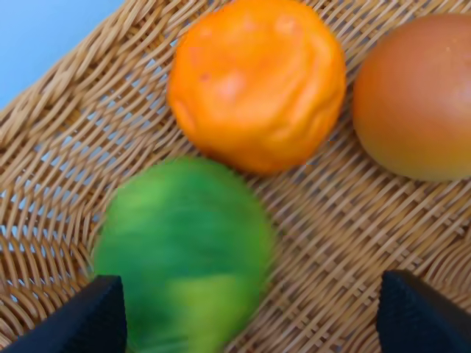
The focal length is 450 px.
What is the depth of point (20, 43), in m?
0.253
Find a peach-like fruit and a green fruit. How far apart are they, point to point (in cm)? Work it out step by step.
Peach-like fruit: pixel (416, 100), depth ≈ 15.3 cm
Green fruit: pixel (184, 254), depth ≈ 13.4 cm
Gap across the image ≈ 9.1 cm
Depth gap = 15.3 − 13.4 = 1.9 cm
Straight-line distance = √(gap across the image² + depth gap²) = √(9.1² + 1.9²) = 9.3 cm
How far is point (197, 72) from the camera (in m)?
0.165
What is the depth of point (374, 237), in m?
0.188
